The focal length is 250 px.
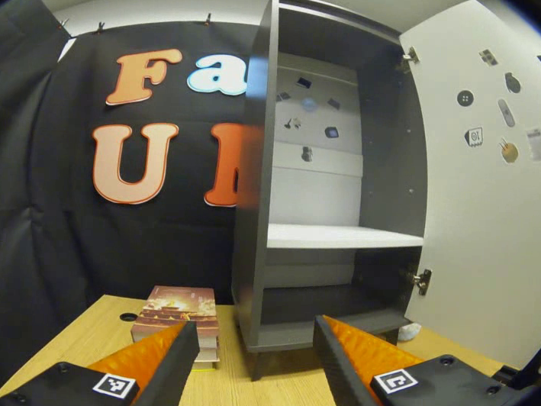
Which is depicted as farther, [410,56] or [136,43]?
[136,43]

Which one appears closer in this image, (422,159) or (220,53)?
(422,159)

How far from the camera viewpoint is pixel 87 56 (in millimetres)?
634

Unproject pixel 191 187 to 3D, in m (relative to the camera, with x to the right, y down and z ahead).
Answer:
(-0.257, -0.059, 0.762)

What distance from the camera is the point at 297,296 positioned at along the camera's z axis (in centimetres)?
56.3

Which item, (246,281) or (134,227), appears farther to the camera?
(134,227)

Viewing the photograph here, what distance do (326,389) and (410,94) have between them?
0.77m

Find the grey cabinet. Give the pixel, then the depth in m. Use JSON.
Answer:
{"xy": [252, 240], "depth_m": 0.370}

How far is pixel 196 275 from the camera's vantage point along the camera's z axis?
0.77m

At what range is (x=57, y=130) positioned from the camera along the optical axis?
610 millimetres

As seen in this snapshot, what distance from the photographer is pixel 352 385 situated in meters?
0.07

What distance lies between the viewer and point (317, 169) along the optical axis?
67.5cm

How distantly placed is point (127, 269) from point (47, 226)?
37.0 cm

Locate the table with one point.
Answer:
(267, 401)

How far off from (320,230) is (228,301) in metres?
0.49

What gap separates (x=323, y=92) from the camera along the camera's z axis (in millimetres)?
693

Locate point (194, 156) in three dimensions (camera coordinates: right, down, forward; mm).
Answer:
(-247, -178, 765)

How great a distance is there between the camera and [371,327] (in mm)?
395

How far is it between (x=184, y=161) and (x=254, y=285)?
575 millimetres
